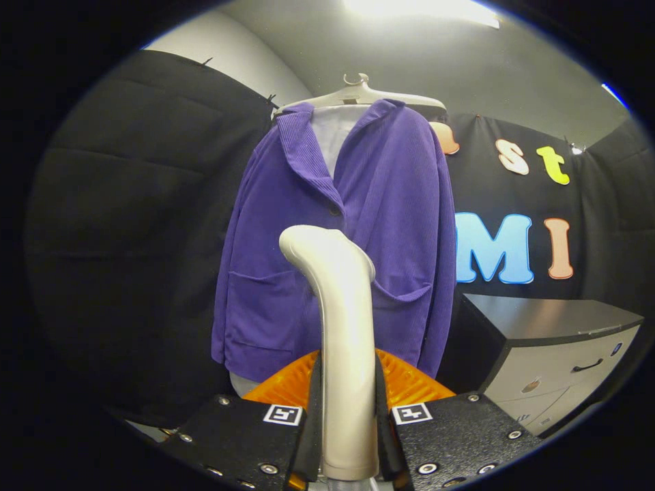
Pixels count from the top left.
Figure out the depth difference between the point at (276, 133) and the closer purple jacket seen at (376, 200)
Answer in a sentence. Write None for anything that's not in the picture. That's about 3.0 inches.
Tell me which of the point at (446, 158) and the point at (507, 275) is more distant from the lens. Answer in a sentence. The farther one is the point at (446, 158).
